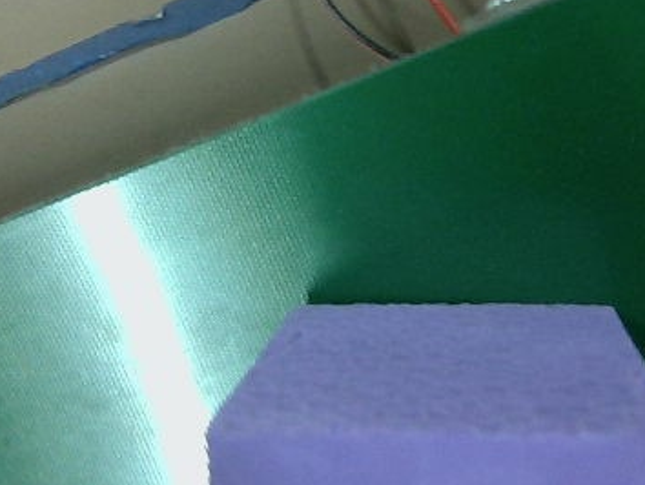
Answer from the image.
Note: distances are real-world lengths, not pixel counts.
the spot at pixel (265, 221)–the spot at pixel (642, 104) distance: 7.3 cm.
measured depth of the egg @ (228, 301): Not in this picture.
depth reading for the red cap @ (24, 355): Not in this picture.
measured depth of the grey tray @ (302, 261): Can't see any grey tray.
the block @ (454, 467) range from camera: 11.0 cm.
